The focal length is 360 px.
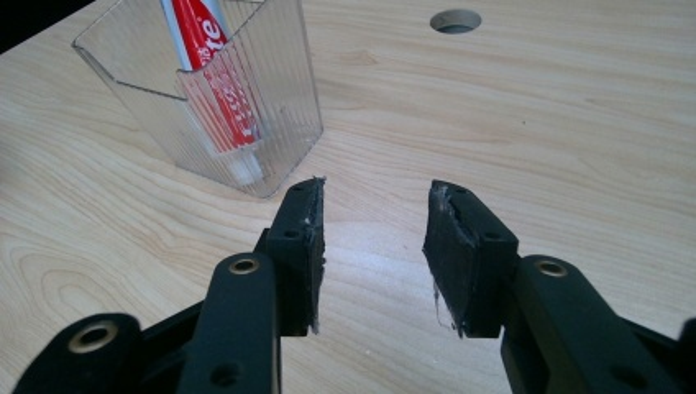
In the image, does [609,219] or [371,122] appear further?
[371,122]

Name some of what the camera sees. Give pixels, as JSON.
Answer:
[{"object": "clear ribbed plastic cup", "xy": [247, 105]}]

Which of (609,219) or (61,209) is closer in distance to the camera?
(609,219)

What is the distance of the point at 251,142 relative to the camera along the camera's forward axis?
0.210 metres

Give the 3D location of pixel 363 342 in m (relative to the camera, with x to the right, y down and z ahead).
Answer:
(0.008, 0.074, 0.182)

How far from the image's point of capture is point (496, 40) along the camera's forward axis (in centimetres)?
32.4

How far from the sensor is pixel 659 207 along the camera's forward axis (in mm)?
201

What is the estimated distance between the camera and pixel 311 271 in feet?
0.256

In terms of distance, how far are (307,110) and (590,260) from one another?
19.3 centimetres

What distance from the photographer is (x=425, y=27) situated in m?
0.355

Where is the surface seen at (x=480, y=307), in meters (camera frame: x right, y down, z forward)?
(0.029, 0.024, 0.078)

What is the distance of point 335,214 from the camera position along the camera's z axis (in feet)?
0.762

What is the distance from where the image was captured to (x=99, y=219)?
263mm

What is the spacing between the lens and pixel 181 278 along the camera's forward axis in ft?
0.727

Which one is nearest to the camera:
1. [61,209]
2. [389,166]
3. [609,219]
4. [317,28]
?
[609,219]

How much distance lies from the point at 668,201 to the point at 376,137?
0.595ft

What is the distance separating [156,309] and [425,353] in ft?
0.515

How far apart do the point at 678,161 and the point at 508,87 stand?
0.119 meters
